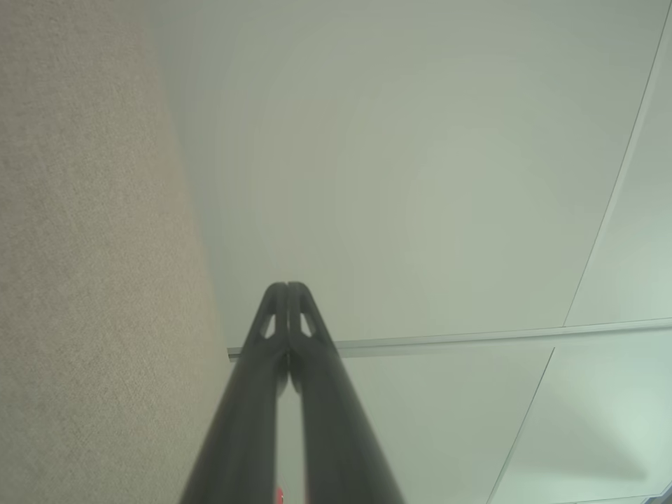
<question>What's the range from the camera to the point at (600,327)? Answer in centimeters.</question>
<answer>96.6cm.</answer>
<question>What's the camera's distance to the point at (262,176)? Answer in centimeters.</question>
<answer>74.5cm.</answer>
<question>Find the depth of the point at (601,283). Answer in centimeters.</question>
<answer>88.6cm.</answer>
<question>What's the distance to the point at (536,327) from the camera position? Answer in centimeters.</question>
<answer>96.6cm.</answer>
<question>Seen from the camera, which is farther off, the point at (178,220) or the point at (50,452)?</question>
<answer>The point at (178,220).</answer>
